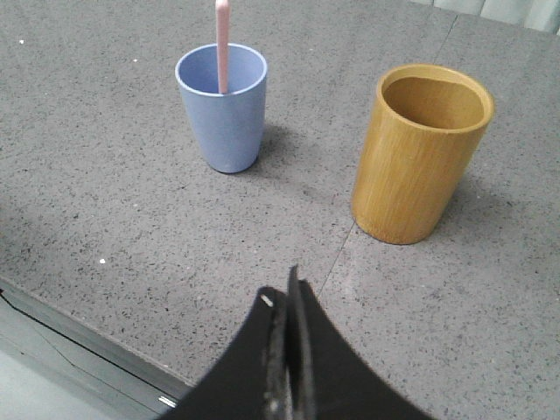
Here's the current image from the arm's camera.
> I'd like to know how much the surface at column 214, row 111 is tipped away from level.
84°.
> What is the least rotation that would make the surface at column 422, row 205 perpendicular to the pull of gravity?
89°.
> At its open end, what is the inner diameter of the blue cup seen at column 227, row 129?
7.2 cm.
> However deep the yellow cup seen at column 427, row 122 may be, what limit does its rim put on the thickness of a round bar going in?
7.4 cm.
